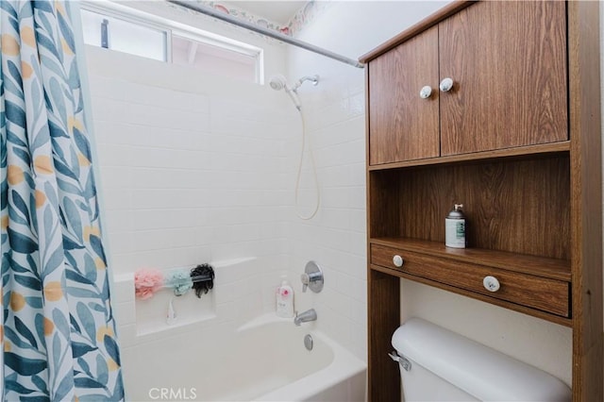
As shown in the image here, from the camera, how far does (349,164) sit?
4.74 ft

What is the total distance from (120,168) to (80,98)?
1.00 m

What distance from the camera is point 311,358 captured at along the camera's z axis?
1.64 metres

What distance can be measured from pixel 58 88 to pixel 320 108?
4.20ft

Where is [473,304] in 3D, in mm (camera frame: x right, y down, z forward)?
(585, 353, 956)

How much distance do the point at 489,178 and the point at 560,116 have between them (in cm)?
32

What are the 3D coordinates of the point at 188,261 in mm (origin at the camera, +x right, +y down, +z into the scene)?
(-697, 373, 1717)

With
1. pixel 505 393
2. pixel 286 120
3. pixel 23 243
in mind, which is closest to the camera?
pixel 23 243

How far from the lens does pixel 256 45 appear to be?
199cm

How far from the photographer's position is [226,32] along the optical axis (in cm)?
189

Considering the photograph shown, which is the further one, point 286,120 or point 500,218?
point 286,120

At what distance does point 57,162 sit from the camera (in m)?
0.60

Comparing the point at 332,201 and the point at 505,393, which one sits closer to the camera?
the point at 505,393

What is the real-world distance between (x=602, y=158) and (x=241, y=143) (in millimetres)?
1686

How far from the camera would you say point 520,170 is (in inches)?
32.3

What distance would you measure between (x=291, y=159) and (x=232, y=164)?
410mm

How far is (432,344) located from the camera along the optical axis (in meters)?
0.95

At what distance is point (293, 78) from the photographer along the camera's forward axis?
198cm

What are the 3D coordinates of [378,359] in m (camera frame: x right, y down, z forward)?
(0.31, 0.63, 1.11)

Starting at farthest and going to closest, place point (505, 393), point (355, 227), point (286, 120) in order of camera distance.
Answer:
point (286, 120) > point (355, 227) > point (505, 393)

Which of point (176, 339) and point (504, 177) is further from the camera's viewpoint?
point (176, 339)

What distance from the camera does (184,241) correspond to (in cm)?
170

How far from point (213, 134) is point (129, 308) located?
3.60ft
